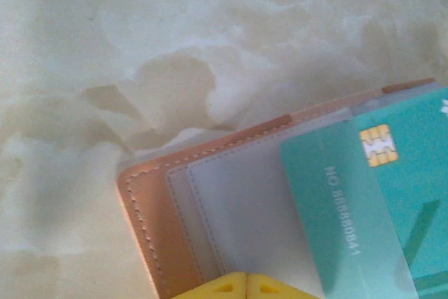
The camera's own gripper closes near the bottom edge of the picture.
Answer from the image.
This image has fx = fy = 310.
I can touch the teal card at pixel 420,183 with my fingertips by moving 4.8 cm right, 3.4 cm up and 0.6 cm forward.
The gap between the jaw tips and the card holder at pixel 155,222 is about 3.4 cm.
